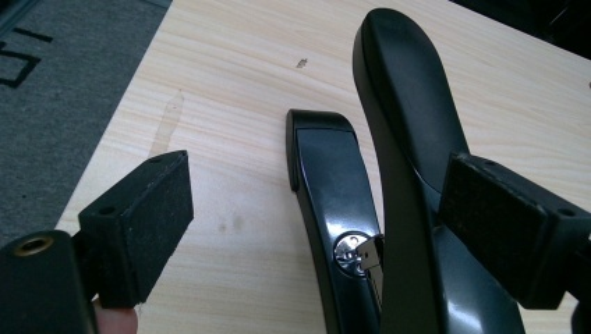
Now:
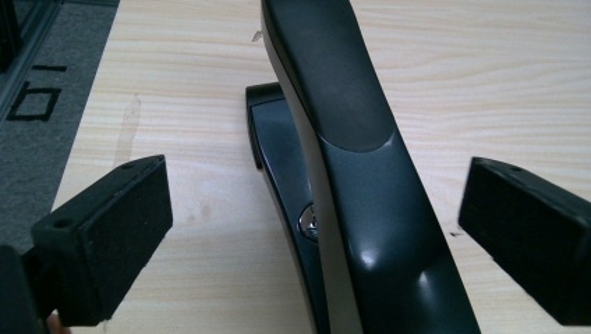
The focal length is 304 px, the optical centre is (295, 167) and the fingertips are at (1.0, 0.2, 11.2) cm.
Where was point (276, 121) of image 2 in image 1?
[318, 149]
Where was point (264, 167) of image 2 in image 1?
[301, 190]
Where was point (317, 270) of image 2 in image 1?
[347, 305]
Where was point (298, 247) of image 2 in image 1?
[331, 276]
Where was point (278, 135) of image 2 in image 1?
[318, 162]
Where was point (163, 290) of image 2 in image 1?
[186, 299]
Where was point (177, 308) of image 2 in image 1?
[198, 321]
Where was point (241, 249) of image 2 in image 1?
[269, 269]
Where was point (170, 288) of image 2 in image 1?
[193, 298]
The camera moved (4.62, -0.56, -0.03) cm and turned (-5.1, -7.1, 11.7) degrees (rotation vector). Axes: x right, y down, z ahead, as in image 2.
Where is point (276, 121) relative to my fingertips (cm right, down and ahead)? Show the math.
In image 1: (318, 149)
Lens distortion: small
Corrected for the turn = (318, 149) rotated by (5.1, 7.1, -11.7) degrees = (350, 113)
Disparity in x = 350 − 276 = 74 px
Pixels from centre = 350 − 295 = 55 px
Depth = (focal length × move right − pixels from centre × move ahead) / disparity = (304 × 4.62 − 55 × (-0.03)) / 74 = (1404.48 − (-1.65)) / 74 = 1406.13 / 74 = 19.0 cm
Right of the camera = (x − centre x) × depth / focal length = (276 − 295) × 19.0 / 304 = -1.2 cm
Down from the camera = (y − centre y) × depth / focal length = (121 − 167) × 19.0 / 304 = -2.9 cm
Offset = (right, down, depth) − fingertips = (-1.2, -2.9, 19.0) − (1.0, 0.2, 11.2) = (-2.2, -3.1, 7.8) cm
Between the fingers? no
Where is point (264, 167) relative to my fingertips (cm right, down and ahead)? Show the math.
In image 1: (301, 190)
Lens distortion: small
Corrected for the turn = (301, 190) rotated by (5.1, 7.1, -11.7) degrees = (341, 158)
Disparity in x = 341 − 264 = 77 px
Pixels from centre = 341 − 295 = 46 px
Depth = (focal length × move right − pixels from centre × move ahead) / disparity = (304 × 4.62 − 46 × (-0.03)) / 77 = (1404.48 − (-1.38)) / 77 = 1405.86 / 77 = 18.3 cm
Right of the camera = (x − centre x) × depth / focal length = (264 − 295) × 18.3 / 304 = -1.9 cm
Down from the camera = (y − centre y) × depth / focal length = (167 − 167) × 18.3 / 304 = 0.0 cm
Offset = (right, down, depth) − fingertips = (-1.9, 0.0, 18.3) − (1.0, 0.2, 11.2) = (-2.9, -0.2, 7.1) cm
Between the fingers? no
